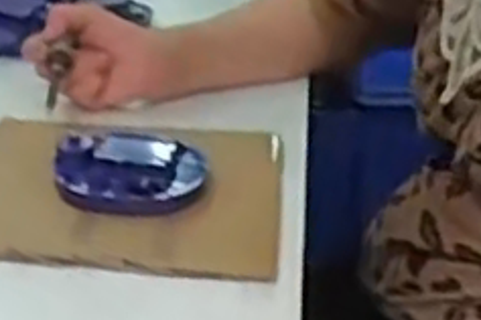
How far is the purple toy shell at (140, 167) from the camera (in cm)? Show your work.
Opposite edges: (53, 164), (207, 179)
Physical size ≈ 10.9 cm
Size in pixels = √((207 − 53)² + (179 − 164)²) = 155 px
Focal length ≈ 1160 px
Depth = focal length × physical size / size in pixels = 1160 × 10.9 / 155 = 81.6 cm
